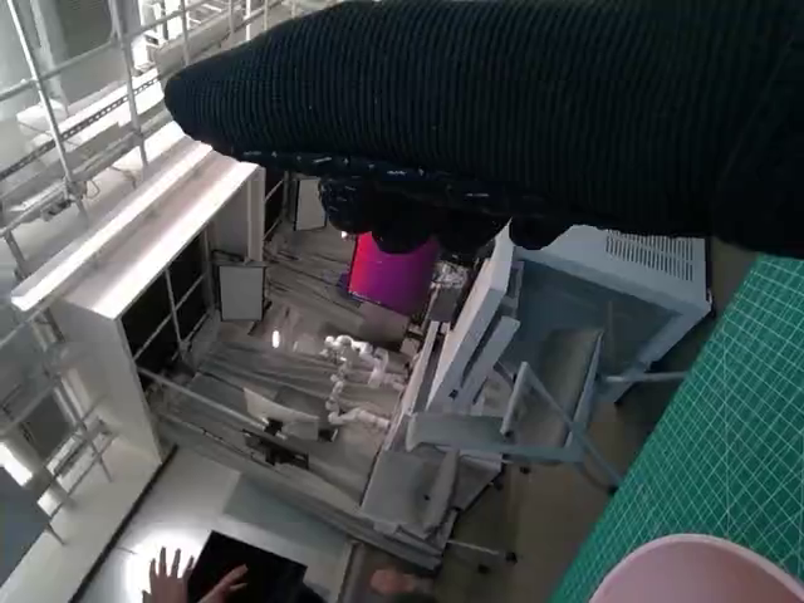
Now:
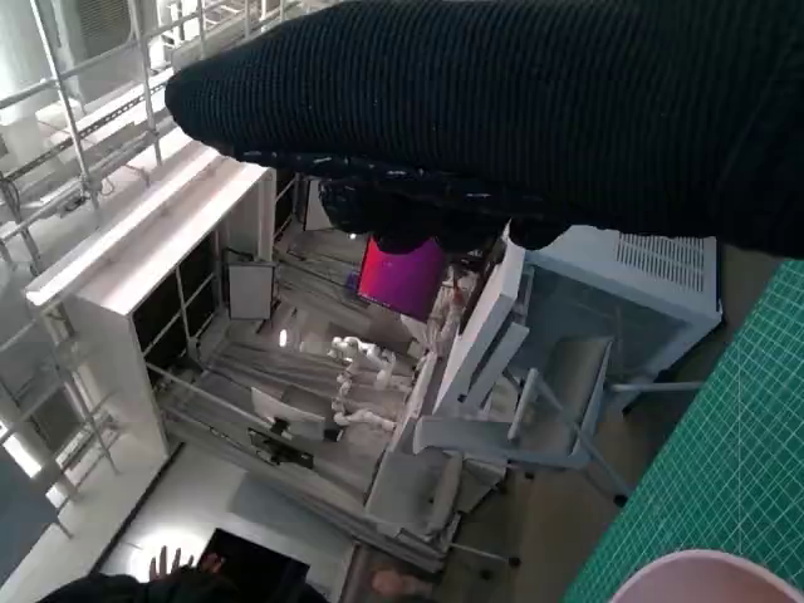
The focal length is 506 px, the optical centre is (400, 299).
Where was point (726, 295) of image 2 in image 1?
[715, 285]
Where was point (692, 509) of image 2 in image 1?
[681, 496]
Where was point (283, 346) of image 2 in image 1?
[276, 346]
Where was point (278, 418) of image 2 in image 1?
[271, 419]
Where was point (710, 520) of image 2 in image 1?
[698, 506]
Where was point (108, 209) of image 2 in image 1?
[94, 211]
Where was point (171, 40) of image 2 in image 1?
[155, 40]
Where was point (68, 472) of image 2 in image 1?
[60, 479]
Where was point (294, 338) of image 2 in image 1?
[287, 338]
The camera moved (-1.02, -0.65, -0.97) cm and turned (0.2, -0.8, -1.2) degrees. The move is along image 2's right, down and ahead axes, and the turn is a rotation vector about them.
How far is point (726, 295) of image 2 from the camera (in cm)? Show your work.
Same point in image 1: (715, 285)
Lens distortion: small
Corrected for the turn = (715, 285) rotated by (-0.2, 0.8, 1.2) degrees = (725, 293)
Disparity in y = 293 − 295 = -2 px, too small to triangulate
Depth ≈ 161.5 cm
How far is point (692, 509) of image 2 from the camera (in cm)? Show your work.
Same point in image 1: (681, 496)
Lens distortion: small
Corrected for the turn = (681, 496) rotated by (-0.2, 0.8, 1.2) degrees = (686, 506)
Disparity in x = 686 − 692 = -6 px, too small to triangulate
Depth ≈ 36.1 cm
